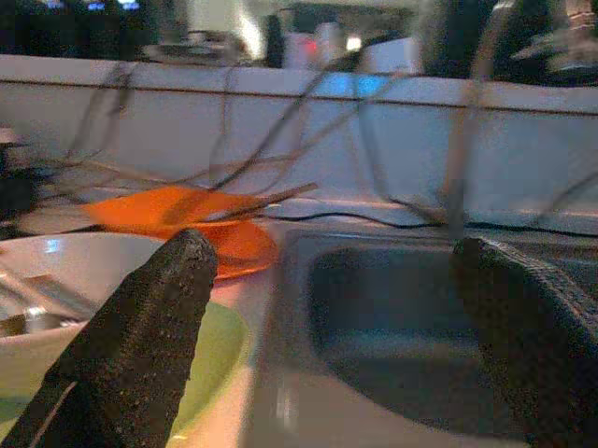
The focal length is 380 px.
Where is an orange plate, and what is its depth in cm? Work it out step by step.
Position in the image: (246, 249)
Opposite edges: (94, 218), (273, 242)
Size in the image = √((273 - 94)² + (242 - 218)²) = 181 px
Real size ≈ 20.8 cm
Depth = focal length · real size / size in the image = 380 · 20.8 / 181 = 43.7 cm
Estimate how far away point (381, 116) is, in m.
0.560
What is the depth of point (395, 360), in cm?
53.8
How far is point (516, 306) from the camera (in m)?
0.074
